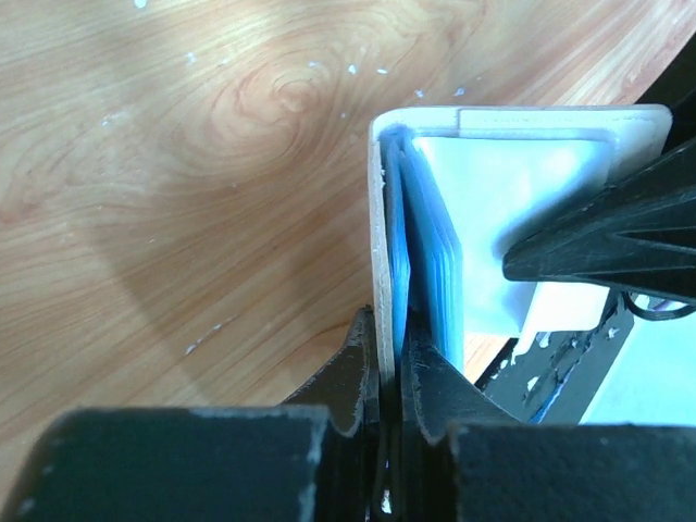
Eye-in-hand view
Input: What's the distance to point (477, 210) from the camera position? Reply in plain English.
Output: I'd say 5.9 in.
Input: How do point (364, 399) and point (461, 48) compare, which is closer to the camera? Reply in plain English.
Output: Point (364, 399) is closer to the camera.
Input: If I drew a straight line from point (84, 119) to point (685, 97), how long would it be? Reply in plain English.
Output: Somewhere around 6.2 in.
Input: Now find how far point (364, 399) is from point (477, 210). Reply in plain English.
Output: It's about 3.5 in.
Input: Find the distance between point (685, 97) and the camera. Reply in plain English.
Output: Its depth is about 4.8 in.
